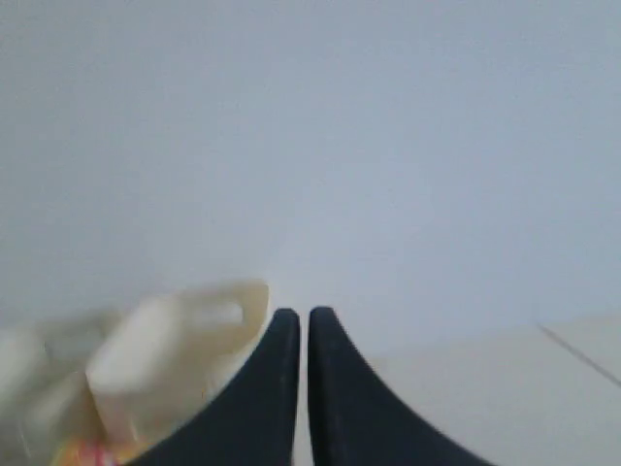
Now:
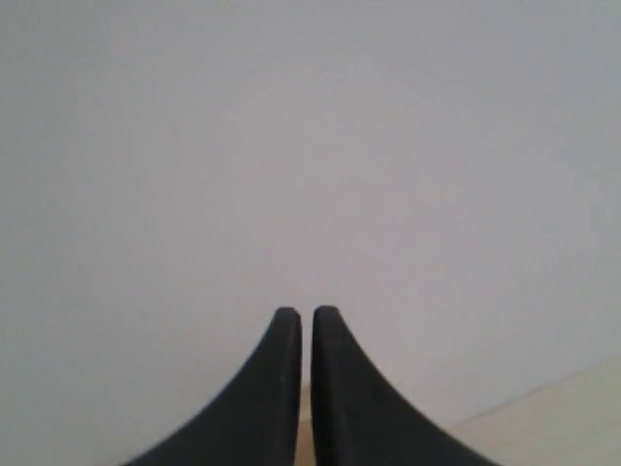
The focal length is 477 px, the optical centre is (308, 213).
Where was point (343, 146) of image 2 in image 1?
[304, 59]
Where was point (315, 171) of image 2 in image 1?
[274, 75]
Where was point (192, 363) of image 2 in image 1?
[106, 233]
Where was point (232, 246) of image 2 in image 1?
[176, 126]
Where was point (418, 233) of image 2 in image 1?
[352, 162]
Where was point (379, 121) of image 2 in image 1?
[343, 46]
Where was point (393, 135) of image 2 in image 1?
[352, 63]
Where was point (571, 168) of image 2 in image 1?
[497, 140]
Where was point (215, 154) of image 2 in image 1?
[184, 31]
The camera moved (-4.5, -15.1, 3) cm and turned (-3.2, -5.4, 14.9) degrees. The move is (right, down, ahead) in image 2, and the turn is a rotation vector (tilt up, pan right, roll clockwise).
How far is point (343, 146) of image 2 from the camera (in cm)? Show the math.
Match in image 1: (304, 59)
Lens distortion: small
With the camera's turn undone = (304, 59) rotated by (3.2, 5.4, -14.9) degrees = (305, 30)
Shift in y = 30 - 146 = -116 px
Pixels from centre = 30 - 213 = -183 px
Depth = (focal length · move down - pixels from centre · move ahead) / shift = (477 · (-15.1) - (-183) · 3) / (-116) = (-7202.7 - (-549)) / (-116) = -6653.7 / (-116) = 57.4 cm
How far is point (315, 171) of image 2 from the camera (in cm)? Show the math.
Match in image 1: (274, 75)
Lens distortion: small
With the camera's turn undone = (274, 75) rotated by (3.2, 5.4, -14.9) degrees = (280, 55)
Shift in y = 55 - 171 = -116 px
Pixels from centre = 55 - 213 = -158 px
Depth = (focal length · move down - pixels from centre · move ahead) / shift = (477 · (-15.1) - (-158) · 3) / (-116) = (-7202.7 - (-474)) / (-116) = -6728.7 / (-116) = 58.0 cm
